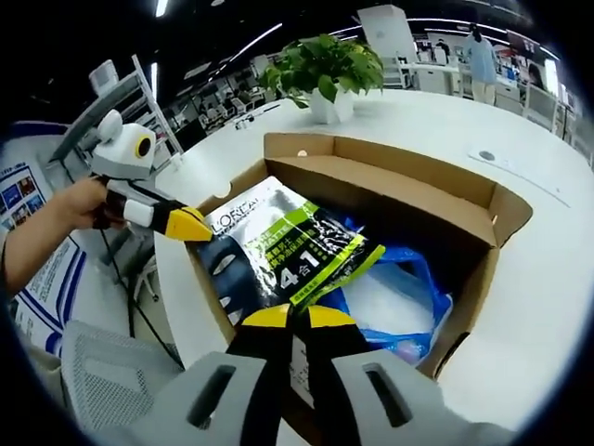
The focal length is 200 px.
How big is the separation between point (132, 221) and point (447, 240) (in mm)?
271

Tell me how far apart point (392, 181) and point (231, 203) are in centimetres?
18.4

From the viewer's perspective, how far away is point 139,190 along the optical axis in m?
0.17

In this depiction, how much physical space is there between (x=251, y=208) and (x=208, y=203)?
8.9cm

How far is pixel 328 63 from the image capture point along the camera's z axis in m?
0.39

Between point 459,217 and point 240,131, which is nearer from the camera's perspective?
point 459,217

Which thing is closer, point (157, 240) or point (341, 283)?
point (341, 283)

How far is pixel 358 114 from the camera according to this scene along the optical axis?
1.849 feet

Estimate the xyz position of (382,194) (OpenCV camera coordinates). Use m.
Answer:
(0.067, -0.020, 0.145)

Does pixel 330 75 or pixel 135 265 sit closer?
pixel 330 75

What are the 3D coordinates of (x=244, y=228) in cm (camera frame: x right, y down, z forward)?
(-5.2, 0.8, 18.4)

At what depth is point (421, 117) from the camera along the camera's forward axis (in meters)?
0.43

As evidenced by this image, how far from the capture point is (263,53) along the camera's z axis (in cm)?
460.0

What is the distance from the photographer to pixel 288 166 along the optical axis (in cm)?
23.8

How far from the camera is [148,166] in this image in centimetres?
18.5

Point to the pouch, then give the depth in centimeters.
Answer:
[278,251], 16.1 centimeters

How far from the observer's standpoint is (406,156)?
0.25m

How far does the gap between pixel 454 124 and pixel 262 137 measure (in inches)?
26.08
